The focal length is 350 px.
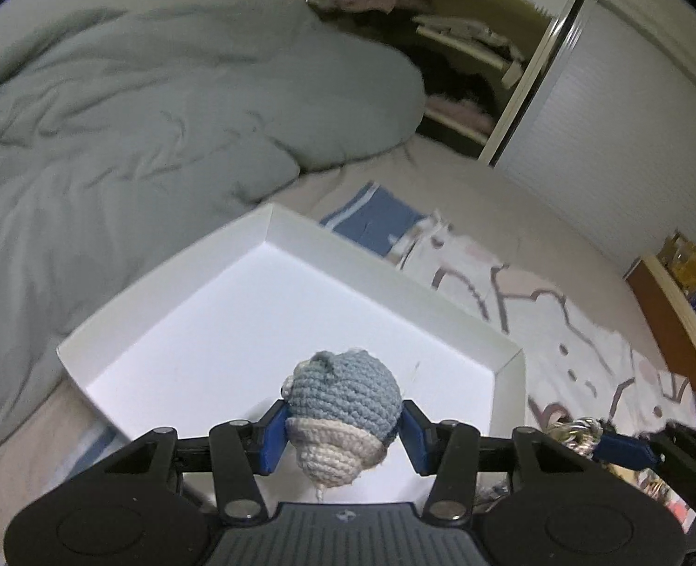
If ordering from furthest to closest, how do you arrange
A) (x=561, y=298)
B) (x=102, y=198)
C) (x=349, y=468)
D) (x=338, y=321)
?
1. (x=561, y=298)
2. (x=338, y=321)
3. (x=102, y=198)
4. (x=349, y=468)

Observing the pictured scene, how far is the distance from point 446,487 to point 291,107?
519 millimetres

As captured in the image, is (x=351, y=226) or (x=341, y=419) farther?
(x=351, y=226)

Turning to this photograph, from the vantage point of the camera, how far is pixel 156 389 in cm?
21.2

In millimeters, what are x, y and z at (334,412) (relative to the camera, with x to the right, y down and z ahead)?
(-5, 47, 121)

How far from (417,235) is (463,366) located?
0.206 metres

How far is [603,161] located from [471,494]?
1203 millimetres

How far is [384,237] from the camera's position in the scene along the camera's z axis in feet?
1.537

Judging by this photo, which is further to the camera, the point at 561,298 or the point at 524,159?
the point at 524,159

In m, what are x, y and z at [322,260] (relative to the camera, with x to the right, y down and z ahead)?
(-0.027, -0.024, 0.365)

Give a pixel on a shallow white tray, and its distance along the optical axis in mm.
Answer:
(392, 276), 345 mm

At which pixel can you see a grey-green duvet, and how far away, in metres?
(127, 126), 0.292 metres

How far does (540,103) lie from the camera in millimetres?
863

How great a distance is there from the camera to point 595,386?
39.3cm

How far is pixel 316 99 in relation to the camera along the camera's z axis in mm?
564

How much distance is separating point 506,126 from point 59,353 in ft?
3.701

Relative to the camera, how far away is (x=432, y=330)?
0.351m

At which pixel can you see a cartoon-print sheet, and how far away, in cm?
[555,323], 46.9 cm

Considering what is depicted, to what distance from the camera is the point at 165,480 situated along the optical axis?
0.063m

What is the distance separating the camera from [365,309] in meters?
0.350

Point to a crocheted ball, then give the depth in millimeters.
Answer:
[341,420], 121 millimeters
